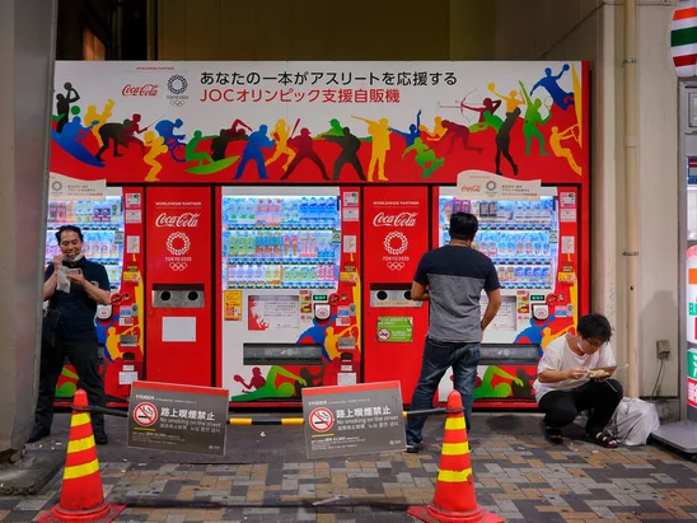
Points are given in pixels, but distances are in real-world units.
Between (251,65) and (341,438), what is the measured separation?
4.24 meters

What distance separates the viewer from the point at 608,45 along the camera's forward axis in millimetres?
6955

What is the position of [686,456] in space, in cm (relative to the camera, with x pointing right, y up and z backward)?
(277, -160, -584)

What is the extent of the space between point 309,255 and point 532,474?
3.04 meters

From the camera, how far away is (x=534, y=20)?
8813mm

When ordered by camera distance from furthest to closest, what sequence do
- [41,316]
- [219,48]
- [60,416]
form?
[219,48] > [60,416] > [41,316]

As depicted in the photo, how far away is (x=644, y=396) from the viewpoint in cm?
690

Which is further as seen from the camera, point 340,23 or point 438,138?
point 340,23

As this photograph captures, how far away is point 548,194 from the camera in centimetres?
721

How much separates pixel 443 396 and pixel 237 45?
6002 millimetres

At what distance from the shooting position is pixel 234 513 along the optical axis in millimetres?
4622

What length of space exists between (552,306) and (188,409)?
161 inches

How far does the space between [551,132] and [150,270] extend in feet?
14.1

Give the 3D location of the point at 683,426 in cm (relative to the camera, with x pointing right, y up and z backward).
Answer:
(299, -148, -636)

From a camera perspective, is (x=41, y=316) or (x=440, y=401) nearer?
(x=41, y=316)

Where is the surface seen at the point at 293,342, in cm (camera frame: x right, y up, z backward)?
(-56, -83, -724)

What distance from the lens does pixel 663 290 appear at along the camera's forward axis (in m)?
6.90

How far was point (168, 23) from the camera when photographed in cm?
1020

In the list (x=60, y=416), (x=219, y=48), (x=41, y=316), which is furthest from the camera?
(x=219, y=48)

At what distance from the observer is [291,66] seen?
719 cm

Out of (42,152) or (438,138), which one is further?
(438,138)

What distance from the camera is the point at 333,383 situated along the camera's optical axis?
7234 mm

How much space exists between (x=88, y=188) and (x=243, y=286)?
1.85 m
